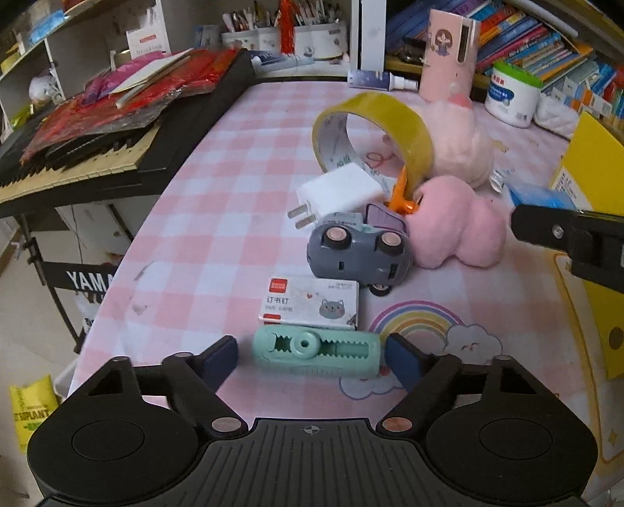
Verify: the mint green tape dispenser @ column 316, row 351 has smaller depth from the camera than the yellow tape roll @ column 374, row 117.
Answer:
Yep.
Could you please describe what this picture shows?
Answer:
A black gripper is around a pale green plastic item on a cluttered table with a pink checked cloth, with a keyboard instrument to the left and shelves of books and pens behind.
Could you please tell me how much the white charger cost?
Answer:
Sorry, the photo can't show its price.
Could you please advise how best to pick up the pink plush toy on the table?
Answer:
Grip it gently around its soft body and lift it clear of the things beside it.
